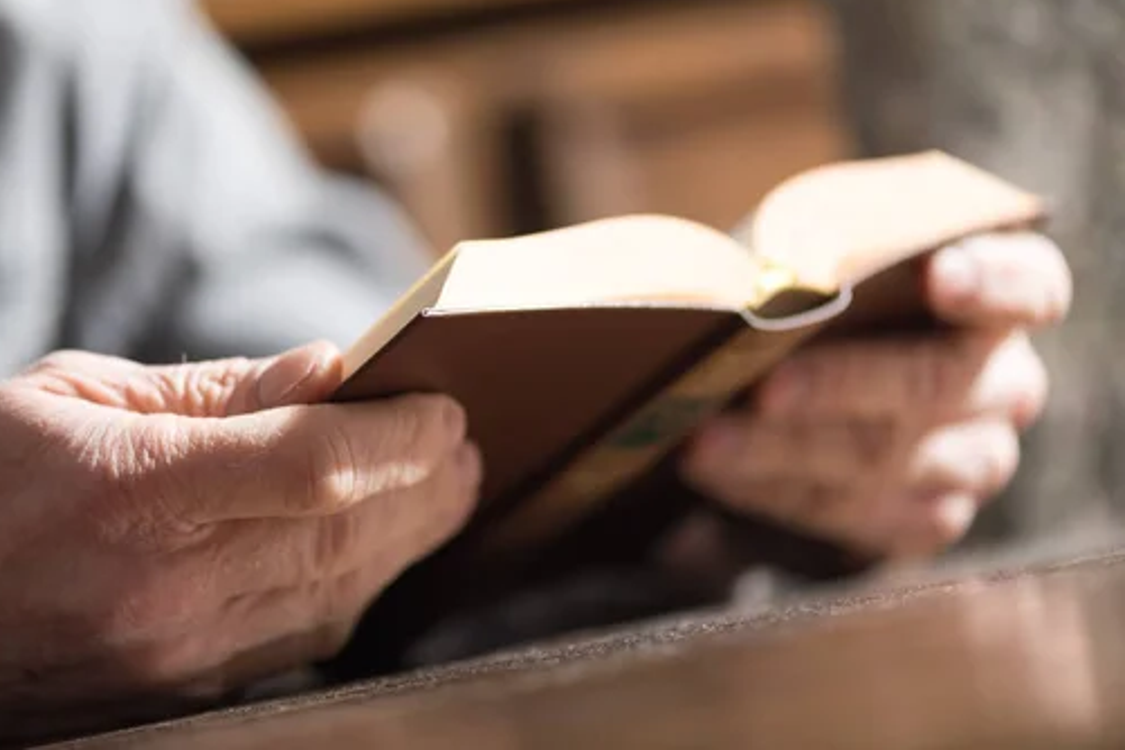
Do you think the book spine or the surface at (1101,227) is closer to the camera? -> The book spine is nearer.
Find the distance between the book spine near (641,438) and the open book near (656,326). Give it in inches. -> Approximately 3.8 inches.
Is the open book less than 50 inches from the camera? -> yes
